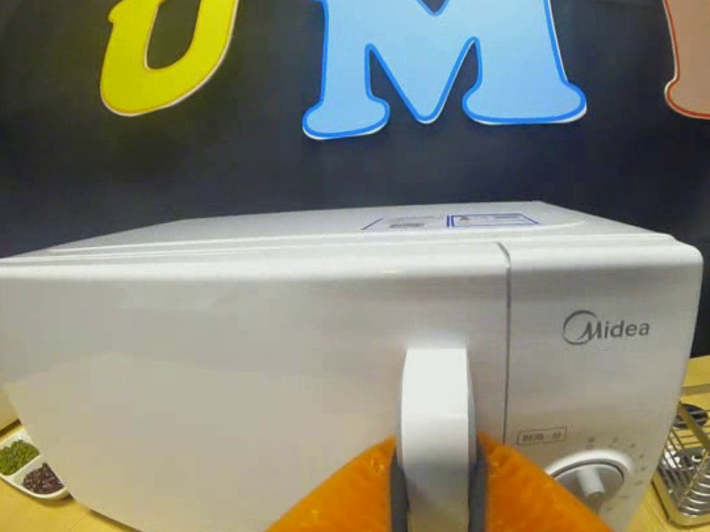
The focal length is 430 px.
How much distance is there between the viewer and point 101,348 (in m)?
0.158

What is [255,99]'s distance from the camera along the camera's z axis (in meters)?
0.529

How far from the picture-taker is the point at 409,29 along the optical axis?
454 millimetres

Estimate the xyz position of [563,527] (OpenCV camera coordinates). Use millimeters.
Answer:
(45, 71, 74)

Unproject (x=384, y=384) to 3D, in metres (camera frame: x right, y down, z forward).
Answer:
(0.008, 0.043, 0.133)

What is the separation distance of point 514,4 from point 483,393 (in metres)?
0.528

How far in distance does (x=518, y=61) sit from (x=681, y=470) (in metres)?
0.510

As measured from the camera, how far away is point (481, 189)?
47.6cm

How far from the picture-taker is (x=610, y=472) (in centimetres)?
12.2

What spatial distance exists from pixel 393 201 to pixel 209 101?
1.031 feet

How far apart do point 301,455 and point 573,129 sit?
476 millimetres

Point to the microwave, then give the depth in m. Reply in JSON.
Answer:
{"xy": [337, 363], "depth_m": 0.134}

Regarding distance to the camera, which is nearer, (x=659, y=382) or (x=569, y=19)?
(x=659, y=382)

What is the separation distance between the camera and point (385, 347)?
130mm

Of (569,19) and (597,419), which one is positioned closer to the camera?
(597,419)

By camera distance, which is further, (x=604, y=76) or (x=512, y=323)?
(x=604, y=76)

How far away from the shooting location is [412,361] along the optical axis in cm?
12.3

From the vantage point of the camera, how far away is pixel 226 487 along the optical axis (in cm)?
16.0

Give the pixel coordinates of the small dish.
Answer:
(26, 465)
